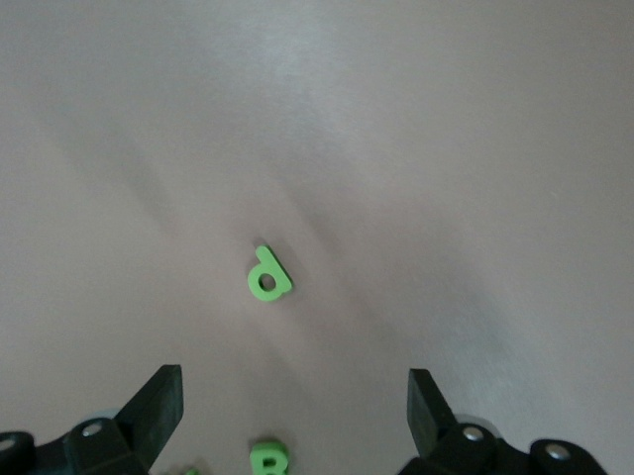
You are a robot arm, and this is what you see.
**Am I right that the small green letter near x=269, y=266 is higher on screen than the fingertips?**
Yes.

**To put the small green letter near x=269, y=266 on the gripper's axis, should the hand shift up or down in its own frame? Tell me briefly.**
It's up in the gripper's frame.

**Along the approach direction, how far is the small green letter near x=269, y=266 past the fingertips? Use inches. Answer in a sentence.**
Moving straight along its axis, the tool tip reaches the level of the small green letter near x=269, y=266 after 3.1 in.

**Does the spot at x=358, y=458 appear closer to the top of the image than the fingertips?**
No.

